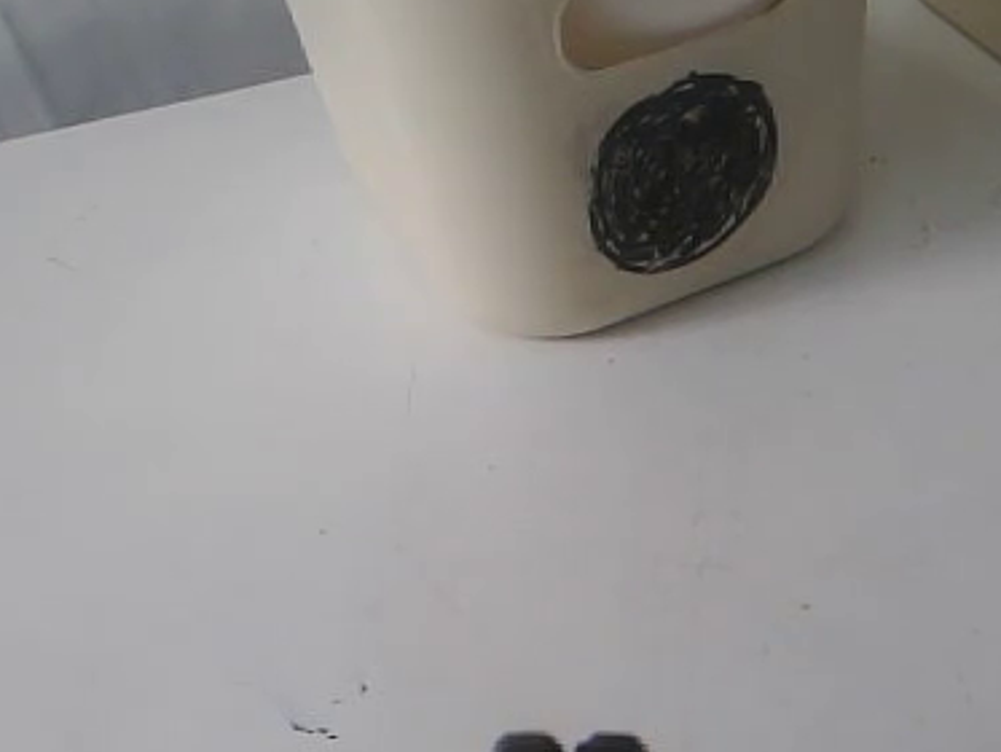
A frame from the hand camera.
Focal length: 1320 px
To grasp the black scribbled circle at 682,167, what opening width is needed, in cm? I'd put it at 6.8 cm.
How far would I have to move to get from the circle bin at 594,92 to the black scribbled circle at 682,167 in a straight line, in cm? Roughly 4.4 cm.
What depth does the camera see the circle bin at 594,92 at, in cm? Looks like 39.1 cm.
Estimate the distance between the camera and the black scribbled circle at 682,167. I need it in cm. 42.0 cm, roughly.
